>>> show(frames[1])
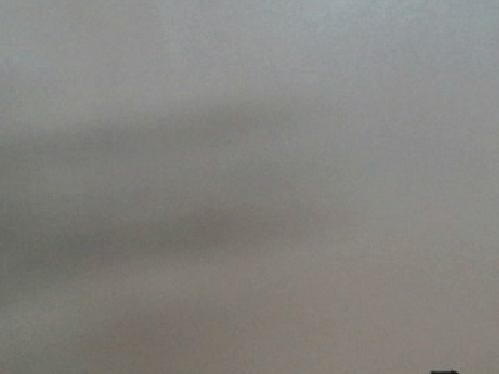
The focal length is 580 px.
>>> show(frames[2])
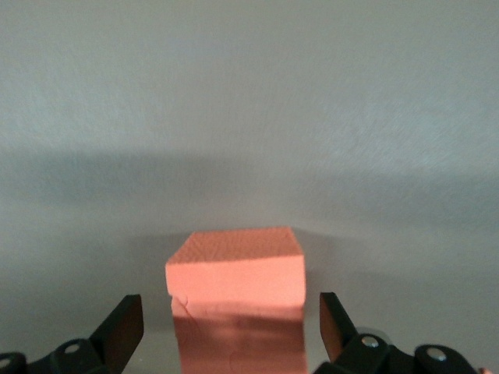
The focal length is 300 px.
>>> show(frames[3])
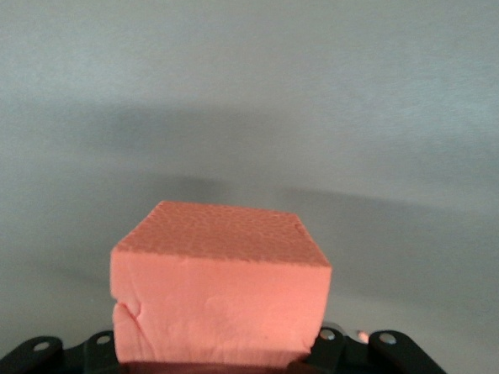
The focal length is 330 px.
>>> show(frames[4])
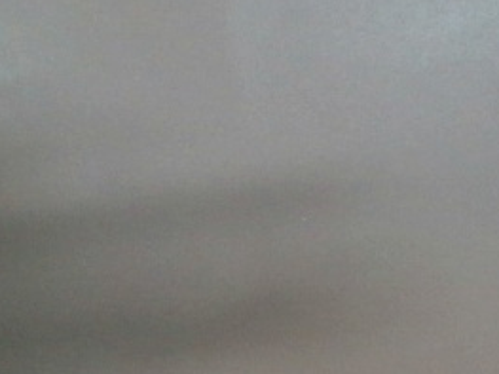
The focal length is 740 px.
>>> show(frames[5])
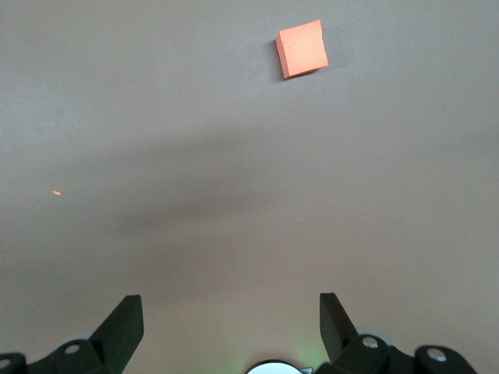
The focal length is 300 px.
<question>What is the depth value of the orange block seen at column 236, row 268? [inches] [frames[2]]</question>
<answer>5.1 in</answer>
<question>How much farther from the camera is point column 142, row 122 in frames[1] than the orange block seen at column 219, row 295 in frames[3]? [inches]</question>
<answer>18.6 in</answer>
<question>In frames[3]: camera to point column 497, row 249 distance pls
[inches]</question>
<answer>8.6 in</answer>
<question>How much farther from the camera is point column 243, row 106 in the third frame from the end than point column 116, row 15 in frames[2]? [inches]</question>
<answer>1.8 in</answer>
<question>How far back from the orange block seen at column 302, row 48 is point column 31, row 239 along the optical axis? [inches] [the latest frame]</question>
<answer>5.1 in</answer>
